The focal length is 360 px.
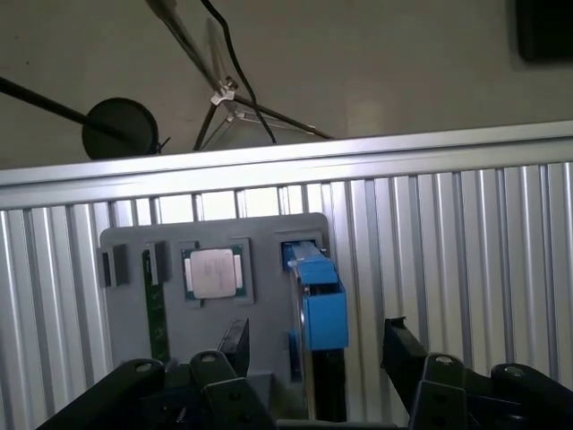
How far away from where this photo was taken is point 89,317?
1.065 ft

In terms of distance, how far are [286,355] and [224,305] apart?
0.073 meters

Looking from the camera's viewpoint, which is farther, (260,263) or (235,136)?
(235,136)

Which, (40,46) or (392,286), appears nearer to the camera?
(392,286)

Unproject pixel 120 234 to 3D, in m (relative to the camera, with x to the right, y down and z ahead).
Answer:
(-0.152, 0.013, 0.324)

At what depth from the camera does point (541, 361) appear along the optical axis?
0.332 meters

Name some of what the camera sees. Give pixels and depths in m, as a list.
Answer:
- green memory stick [154,309]: 0.310 m
- small square silver chip [213,271]: 0.313 m

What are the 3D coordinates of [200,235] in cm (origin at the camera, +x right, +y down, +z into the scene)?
(-7.8, 1.4, 32.5)

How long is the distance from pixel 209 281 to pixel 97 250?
0.325ft

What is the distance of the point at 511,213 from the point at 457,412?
0.315 m

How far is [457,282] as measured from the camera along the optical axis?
13.20 inches

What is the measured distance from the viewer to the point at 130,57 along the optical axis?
3.841ft

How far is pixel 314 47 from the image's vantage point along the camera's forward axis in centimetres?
117.6

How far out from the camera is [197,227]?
325 millimetres

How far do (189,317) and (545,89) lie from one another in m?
1.360

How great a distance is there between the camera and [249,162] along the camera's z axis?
1.100ft

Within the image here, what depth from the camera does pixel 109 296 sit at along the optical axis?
0.321 metres
